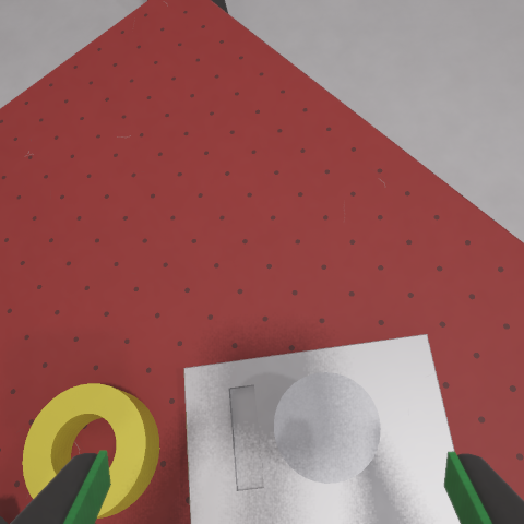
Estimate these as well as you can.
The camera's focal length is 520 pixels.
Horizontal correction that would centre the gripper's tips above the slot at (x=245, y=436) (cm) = 3.5
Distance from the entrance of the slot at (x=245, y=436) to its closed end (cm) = 0.3
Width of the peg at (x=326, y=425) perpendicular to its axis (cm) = 3.5
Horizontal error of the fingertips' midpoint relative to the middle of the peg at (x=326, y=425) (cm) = 1.6
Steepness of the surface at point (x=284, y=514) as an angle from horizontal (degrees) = 0
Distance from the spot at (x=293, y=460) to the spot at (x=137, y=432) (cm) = 9.9
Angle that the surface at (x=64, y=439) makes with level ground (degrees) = 90
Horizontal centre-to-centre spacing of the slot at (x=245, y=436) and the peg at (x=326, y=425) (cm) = 3.8
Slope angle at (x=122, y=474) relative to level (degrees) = 0
